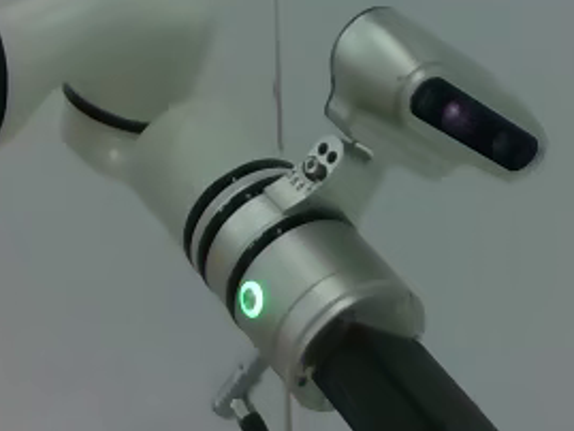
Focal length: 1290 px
What's the spatial distance between the spot at pixel (x=540, y=284) and the spot at pixel (x=246, y=374)? [centimeters] Roughly is fine. Number only.
Answer:
19
Camera distance of the spot at pixel (x=246, y=374)? [centimeters] Roughly is fine. Number only.
Answer:
75
Estimate the camera's range to the spot at pixel (x=500, y=248). [centimeters] Roughly is fine. Number only.
Answer:
78
From the camera, how far is the spot at pixel (x=90, y=276)? [centimeters] Roughly is fine. Number only.
Answer:
74
Looking at this photo, what's the depth of the spot at pixel (x=511, y=276)? [centimeters] Roughly is fine. Number only.
Answer:
78
Range to the spot at pixel (x=540, y=284)? [centimeters] Roughly is fine. Number only.
Answer:
78
